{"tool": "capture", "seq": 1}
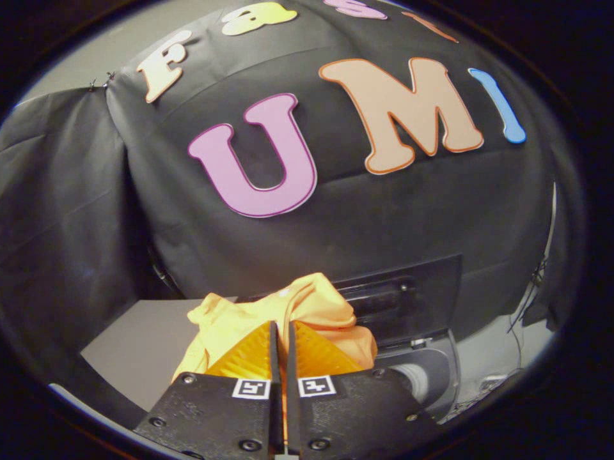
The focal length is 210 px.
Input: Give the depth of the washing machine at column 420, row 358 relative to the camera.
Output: Around 0.301 metres.
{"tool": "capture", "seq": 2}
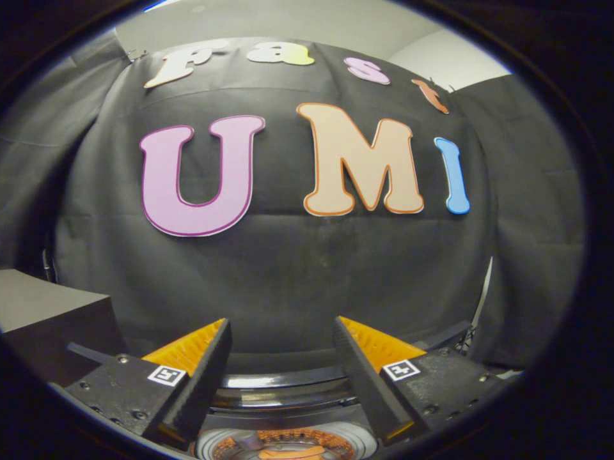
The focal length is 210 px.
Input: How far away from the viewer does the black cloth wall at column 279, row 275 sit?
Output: Around 0.164 metres.
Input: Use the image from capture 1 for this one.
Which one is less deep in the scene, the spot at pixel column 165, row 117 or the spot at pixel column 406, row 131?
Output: The spot at pixel column 406, row 131.
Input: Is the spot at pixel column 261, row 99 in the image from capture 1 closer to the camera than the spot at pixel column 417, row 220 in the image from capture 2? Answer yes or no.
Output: No.
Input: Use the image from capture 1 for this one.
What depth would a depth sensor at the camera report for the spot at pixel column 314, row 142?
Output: Around 0.396 metres.
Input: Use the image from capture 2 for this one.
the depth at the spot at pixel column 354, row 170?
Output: Around 0.174 metres.
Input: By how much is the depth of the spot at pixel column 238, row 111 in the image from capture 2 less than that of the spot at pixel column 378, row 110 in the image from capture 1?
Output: 0.178 metres.
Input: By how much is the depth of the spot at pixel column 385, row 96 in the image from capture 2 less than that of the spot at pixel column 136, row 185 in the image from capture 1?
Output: 0.326 metres.
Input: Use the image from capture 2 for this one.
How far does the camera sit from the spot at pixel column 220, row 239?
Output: Around 0.155 metres.
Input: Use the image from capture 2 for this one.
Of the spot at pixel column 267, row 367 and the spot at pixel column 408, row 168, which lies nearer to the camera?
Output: The spot at pixel column 267, row 367.
